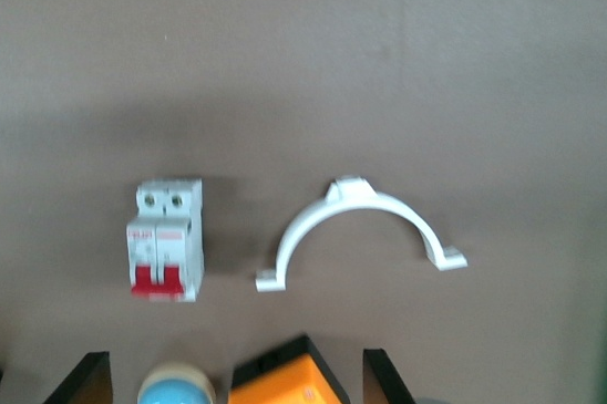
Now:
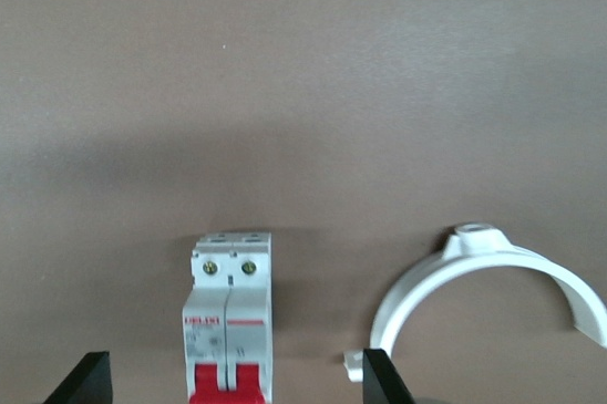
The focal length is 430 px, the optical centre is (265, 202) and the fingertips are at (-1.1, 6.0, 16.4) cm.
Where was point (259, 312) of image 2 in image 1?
[179, 229]
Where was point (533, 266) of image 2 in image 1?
[390, 209]
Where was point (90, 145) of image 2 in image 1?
[65, 109]
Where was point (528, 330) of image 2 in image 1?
[388, 256]
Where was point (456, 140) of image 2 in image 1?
[339, 113]
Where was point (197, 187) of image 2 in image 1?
[146, 143]
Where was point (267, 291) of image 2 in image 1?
[190, 219]
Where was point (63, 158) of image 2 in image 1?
[44, 119]
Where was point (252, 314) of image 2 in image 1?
[174, 229]
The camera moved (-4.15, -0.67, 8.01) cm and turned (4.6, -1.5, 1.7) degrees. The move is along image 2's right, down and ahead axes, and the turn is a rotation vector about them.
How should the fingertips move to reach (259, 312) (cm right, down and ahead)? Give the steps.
In image 1: (179, 229)
Lens distortion: small
Without the rotation = (179, 229) rotated by (-4.6, 1.5, -1.7) degrees = (191, 266)
Shift in x = 191 − 259 = -68 px
Pixels from centre = 191 − 265 = -74 px
Depth = (focal length × move right − pixels from centre × move ahead) / shift = (430 × (-4.15) − (-74) × 8.01) / (-68) = (-1784.5 − (-592.74)) / (-68) = -1191.76 / (-68) = 17.5 cm
Right of the camera = (x − centre x) × depth / focal length = (259 − 265) × 17.5 / 430 = -0.2 cm
Down from the camera = (y − centre y) × depth / focal length = (312 − 202) × 17.5 / 430 = 4.5 cm
From the fingertips = (right, down, depth) − fingertips = (-0.2, 4.5, 17.5) − (-1.1, 6.0, 16.4) = (0.9, -1.5, 1.1) cm
Between the fingers? maybe
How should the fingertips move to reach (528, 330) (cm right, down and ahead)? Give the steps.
In image 1: (388, 256)
Lens distortion: small
Without the rotation = (388, 256) rotated by (-4.6, 1.5, -1.7) degrees = (404, 288)
Shift in x = 404 − 528 = -124 px
Pixels from centre = 404 − 265 = 139 px
Depth = (focal length × move right − pixels from centre × move ahead) / shift = (430 × (-4.15) − 139 × 8.01) / (-124) = (-1784.5 − 1113.39) / (-124) = -2897.89 / (-124) = 23.4 cm
Right of the camera ≈ 14.6 cm
Down from the camera ≈ 7.0 cm
From the fingertips = (right, down, depth) − fingertips = (14.6, 7.0, 23.4) − (-1.1, 6.0, 16.4) = (15.7, 1.0, 7.0) cm
Between the fingers? no
